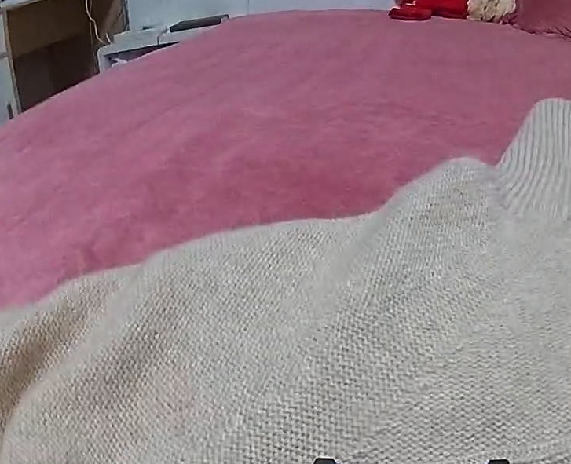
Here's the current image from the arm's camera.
For my depth test, please say which of point (185,1) and the pink bed at (231,127) is the farther object. Not visible? Then just say "null".
point (185,1)
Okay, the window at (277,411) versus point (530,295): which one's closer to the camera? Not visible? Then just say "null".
null
